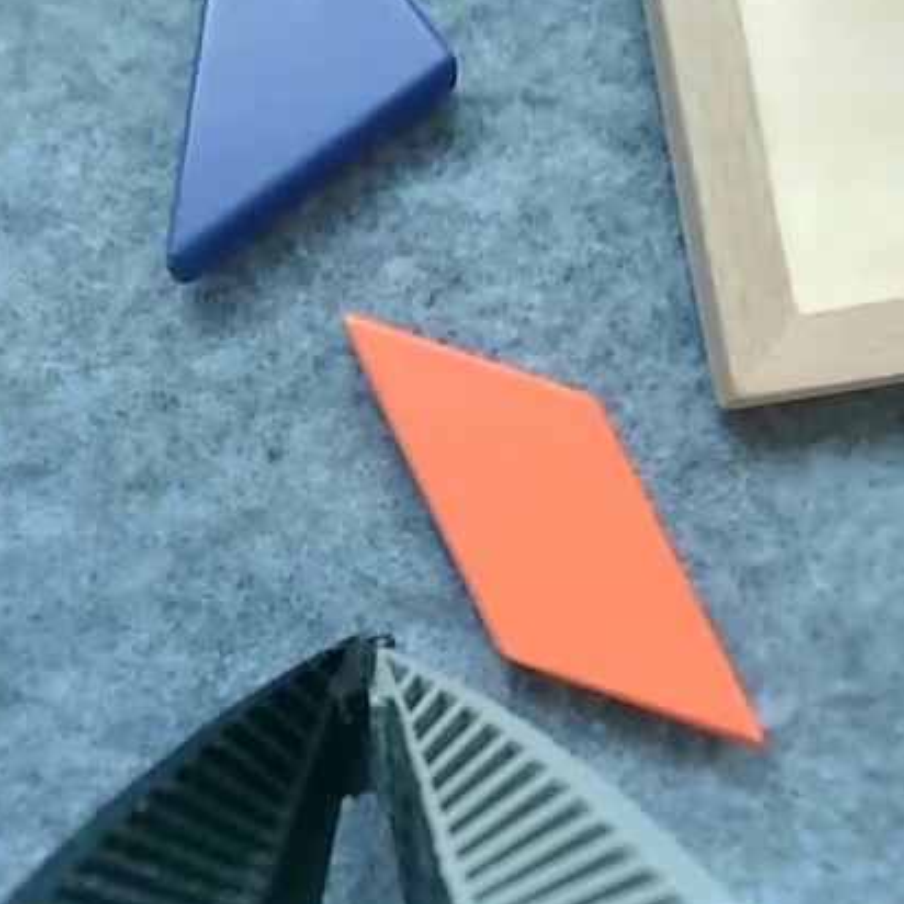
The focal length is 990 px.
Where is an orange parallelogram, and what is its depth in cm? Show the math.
Pixel: (551, 525)
Edge pixels: (461, 574), (639, 484)
Size in pixels = √((639 - 461)² + (574 - 484)²) = 199 px
Actual size ≈ 2.5 cm
Depth = focal length × actual size / size in pixels = 990 × 2.5 / 199 = 12.4 cm
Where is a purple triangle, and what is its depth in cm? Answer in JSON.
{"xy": [288, 86], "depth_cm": 12.7}
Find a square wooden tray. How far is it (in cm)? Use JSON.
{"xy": [727, 251], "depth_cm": 12.4}
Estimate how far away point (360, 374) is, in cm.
13.4
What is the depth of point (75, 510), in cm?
13.4
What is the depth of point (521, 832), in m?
0.090
